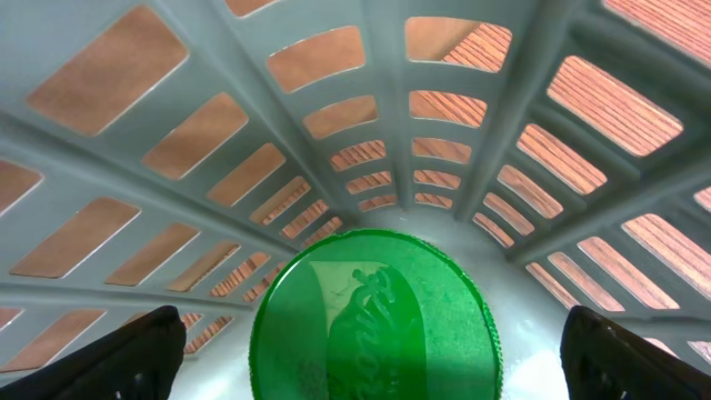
Could you work out the full three-part move from my fingertips to the green cap at pixel (x=373, y=329)? Report lengths in centimeters.
I'd say 0.5 cm right, 0.1 cm down and 0.1 cm forward.
